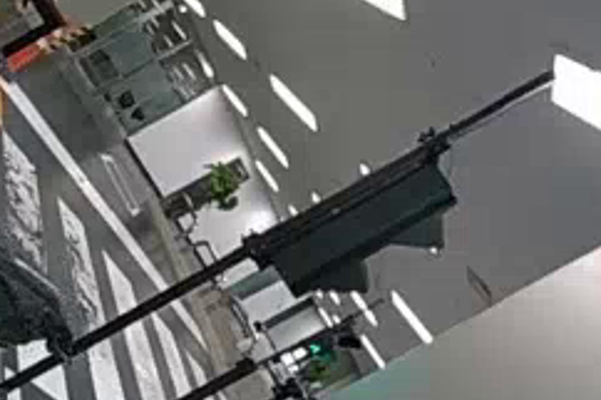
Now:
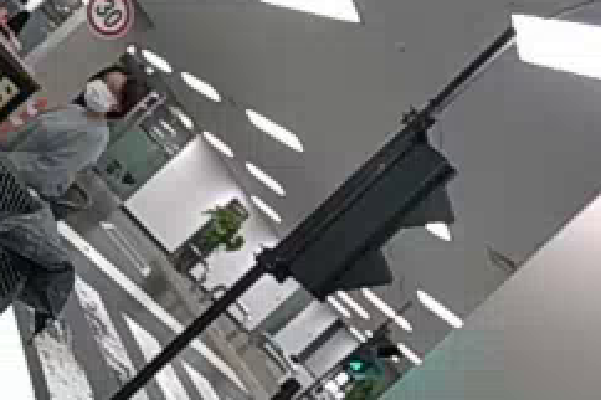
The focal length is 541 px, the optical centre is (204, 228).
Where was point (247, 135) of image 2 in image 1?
[265, 99]
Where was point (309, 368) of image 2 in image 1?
[270, 339]
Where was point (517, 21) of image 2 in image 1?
[560, 65]
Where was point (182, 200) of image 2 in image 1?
[186, 147]
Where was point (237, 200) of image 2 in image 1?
[240, 160]
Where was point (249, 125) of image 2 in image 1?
[269, 90]
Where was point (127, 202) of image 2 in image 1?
[132, 138]
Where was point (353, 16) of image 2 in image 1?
[399, 12]
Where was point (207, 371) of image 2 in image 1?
[171, 321]
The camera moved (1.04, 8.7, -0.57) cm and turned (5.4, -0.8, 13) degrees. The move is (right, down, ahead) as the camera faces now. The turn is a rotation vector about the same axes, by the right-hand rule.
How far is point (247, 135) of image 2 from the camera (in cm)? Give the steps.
In image 1: (265, 99)
Lens distortion: small
Without the rotation = (265, 99) rotated by (-5.4, 0.8, -13) degrees = (247, 140)
Disparity in y = 140 - 135 = 5 px, too small to triangulate
Estimated depth: about 671.9 cm
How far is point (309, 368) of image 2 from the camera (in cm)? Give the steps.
In image 1: (270, 339)
Lens distortion: small
Without the rotation = (270, 339) rotated by (-5.4, 0.8, -13) degrees = (309, 374)
Disparity in y = 374 - 368 = 6 px, too small to triangulate
Estimated depth: about 950.0 cm
